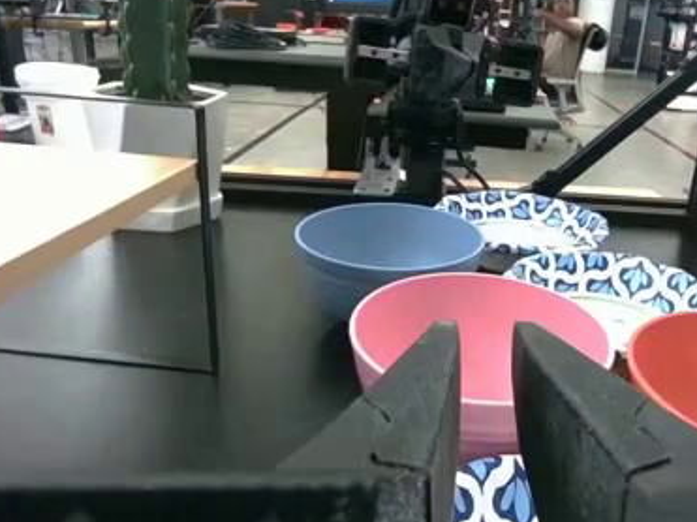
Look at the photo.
How far from the camera would you say the point at 85,156 is (centimetres)? Roughly is fine.
=> 39
How far off is the point at 464,504 from whoever took this picture (centimetres)? Roughly is fine.
=> 28
Would you say the point at 201,59 lies more than 50cm from where the camera is? (yes/no)
=> Yes.
